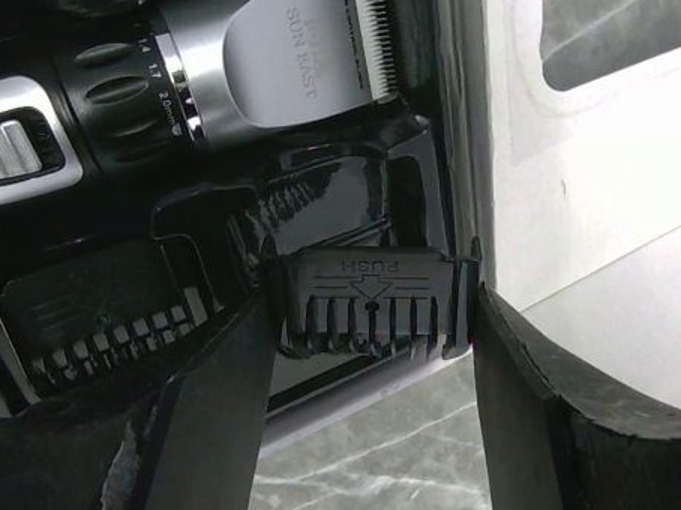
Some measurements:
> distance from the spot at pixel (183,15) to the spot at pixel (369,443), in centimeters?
22.0
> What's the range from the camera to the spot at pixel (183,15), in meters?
0.123
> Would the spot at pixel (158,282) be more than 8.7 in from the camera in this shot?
No
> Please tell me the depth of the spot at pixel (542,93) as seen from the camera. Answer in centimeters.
15.1
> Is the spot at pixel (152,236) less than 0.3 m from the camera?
Yes
